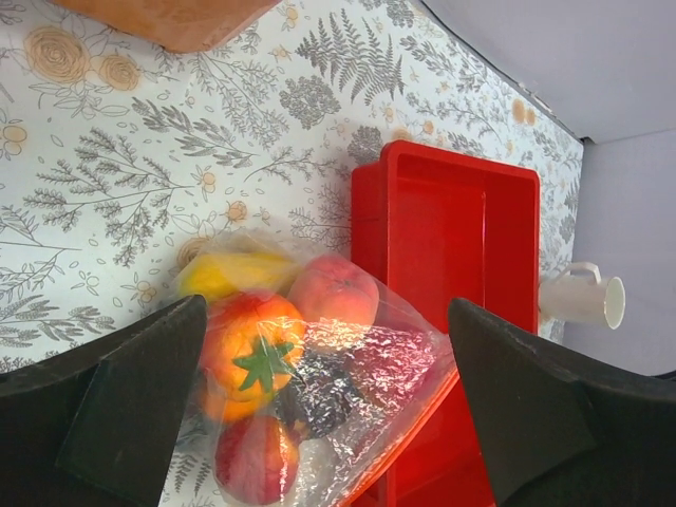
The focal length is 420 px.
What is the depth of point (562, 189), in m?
0.77
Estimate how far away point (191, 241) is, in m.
0.36
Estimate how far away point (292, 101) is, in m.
0.41
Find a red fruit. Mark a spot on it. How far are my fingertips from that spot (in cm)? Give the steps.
Where the fingertips would meet: at (325, 307), depth ≈ 14.9 cm
Red fruit: at (257, 453), depth ≈ 29.2 cm
Forward = object depth − fingertip depth = 29.2 − 14.9 = 14.3 cm
Right of the fingertips ≈ -5.0 cm
Down from the fingertips ≈ 12.1 cm
Total distance = √(forward² + right² + down²) = √(14.3² + (-5.0)² + 12.1²) = 19.4 cm
